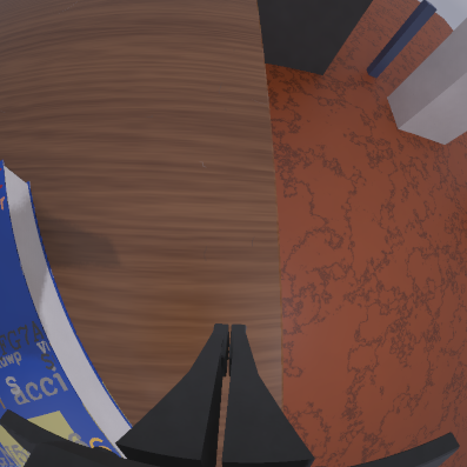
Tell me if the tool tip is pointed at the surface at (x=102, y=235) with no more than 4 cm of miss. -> no
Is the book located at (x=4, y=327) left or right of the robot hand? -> left
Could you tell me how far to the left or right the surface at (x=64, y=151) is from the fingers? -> left 11.9 cm
